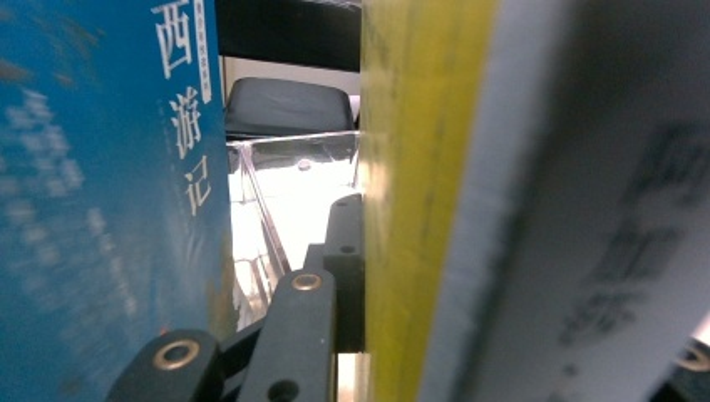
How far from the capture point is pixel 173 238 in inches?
5.41

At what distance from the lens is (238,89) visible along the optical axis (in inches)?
43.88

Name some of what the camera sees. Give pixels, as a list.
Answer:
- yellow cover (411,201)

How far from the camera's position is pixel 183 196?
14.6cm

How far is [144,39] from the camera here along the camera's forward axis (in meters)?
0.106

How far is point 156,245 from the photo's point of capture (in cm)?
12.2

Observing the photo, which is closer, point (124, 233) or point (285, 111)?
point (124, 233)

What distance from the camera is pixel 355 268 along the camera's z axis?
9.3 cm

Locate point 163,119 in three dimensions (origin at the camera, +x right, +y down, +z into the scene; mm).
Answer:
(-65, -28, 123)

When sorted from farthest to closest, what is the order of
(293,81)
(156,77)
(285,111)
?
(293,81) → (285,111) → (156,77)

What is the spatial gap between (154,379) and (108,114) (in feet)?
0.223

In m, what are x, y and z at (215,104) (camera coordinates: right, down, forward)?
(-0.066, -0.046, 0.172)

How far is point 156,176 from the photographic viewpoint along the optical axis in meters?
0.120

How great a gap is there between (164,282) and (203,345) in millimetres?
79

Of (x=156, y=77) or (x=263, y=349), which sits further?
(x=156, y=77)

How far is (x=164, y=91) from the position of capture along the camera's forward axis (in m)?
0.122

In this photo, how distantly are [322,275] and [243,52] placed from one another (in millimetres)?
903

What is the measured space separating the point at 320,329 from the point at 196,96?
12.3cm
